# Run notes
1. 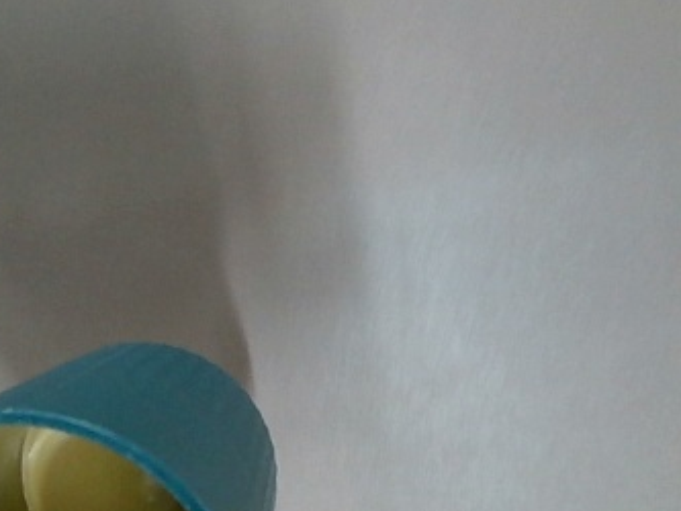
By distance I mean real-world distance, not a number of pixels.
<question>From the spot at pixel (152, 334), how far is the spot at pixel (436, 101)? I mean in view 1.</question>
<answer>~11.8 cm</answer>
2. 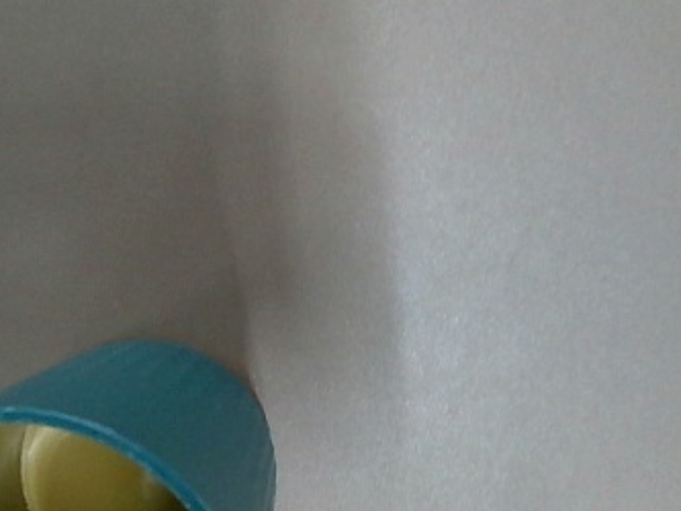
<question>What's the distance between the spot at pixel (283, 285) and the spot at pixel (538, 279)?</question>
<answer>~7.1 cm</answer>
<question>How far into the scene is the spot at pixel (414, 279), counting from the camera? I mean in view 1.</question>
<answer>~25.9 cm</answer>
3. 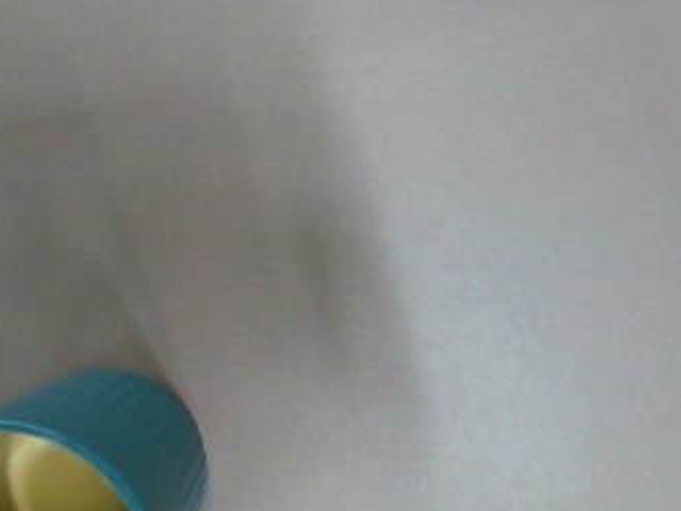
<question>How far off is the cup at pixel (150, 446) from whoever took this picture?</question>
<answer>~22.9 cm</answer>
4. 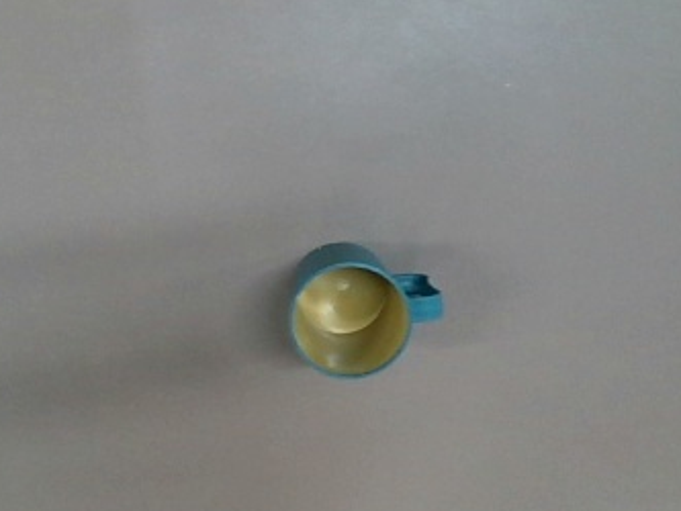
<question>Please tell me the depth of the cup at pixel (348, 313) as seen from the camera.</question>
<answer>~61.4 cm</answer>
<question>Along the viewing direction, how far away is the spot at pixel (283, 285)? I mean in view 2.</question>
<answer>~22.1 cm</answer>
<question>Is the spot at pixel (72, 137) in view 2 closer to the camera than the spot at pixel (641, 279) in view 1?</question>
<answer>Yes</answer>
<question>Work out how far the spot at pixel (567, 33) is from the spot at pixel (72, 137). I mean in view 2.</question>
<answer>~13.6 cm</answer>
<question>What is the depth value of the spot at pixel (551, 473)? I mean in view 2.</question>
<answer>~23.1 cm</answer>
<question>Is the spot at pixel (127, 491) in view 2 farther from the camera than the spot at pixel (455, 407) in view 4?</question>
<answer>No</answer>
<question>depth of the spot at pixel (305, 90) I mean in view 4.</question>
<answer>~59.3 cm</answer>
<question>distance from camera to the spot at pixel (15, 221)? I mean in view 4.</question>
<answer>~60.2 cm</answer>
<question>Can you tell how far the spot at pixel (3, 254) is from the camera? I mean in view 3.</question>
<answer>~28.1 cm</answer>
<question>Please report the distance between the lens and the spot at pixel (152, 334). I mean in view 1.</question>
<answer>~25.7 cm</answer>
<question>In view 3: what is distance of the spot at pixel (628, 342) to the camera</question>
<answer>~28.4 cm</answer>
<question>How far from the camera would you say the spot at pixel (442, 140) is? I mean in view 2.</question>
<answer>~21.8 cm</answer>
